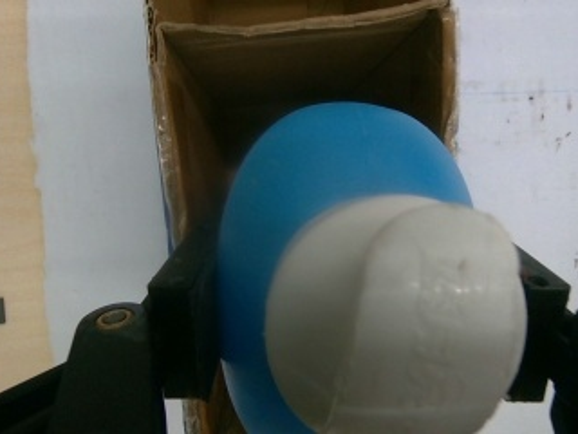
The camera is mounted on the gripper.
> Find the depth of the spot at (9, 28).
28.9 centimetres
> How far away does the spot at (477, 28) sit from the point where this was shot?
29.0 centimetres
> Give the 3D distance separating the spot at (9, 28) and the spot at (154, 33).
24.8 centimetres
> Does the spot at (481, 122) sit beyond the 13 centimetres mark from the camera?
yes
